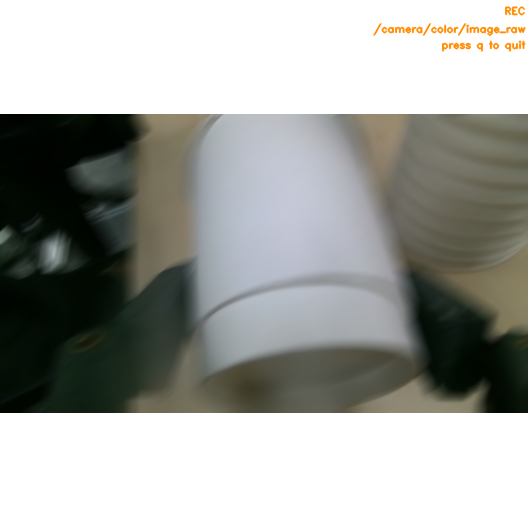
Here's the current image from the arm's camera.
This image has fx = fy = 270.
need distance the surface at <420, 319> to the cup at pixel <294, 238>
approx. 40 mm
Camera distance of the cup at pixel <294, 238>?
approx. 59 mm
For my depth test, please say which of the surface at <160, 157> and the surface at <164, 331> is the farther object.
the surface at <160, 157>
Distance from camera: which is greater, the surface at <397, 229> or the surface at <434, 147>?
the surface at <397, 229>
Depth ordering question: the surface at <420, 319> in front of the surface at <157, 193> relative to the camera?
yep
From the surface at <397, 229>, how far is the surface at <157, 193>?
approx. 222 mm
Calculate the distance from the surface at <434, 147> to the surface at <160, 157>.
approx. 278 mm
